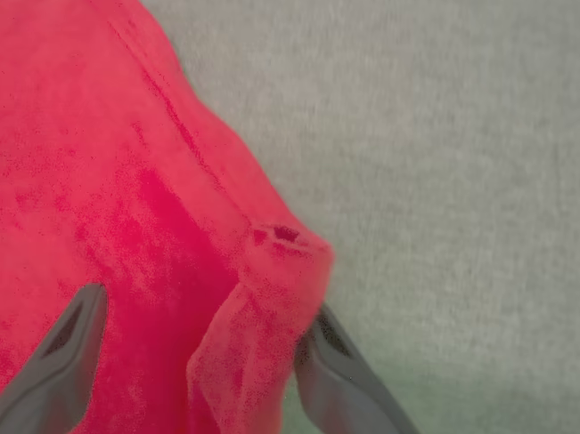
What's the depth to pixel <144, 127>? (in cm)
16.2 centimetres.

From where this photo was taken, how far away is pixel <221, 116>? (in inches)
6.9 inches.

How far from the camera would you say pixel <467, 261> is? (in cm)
16.0 centimetres.

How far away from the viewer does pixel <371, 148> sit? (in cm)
17.3 centimetres.

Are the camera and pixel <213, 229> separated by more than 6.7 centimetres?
Yes.

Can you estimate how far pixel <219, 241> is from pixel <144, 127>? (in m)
0.056 metres.

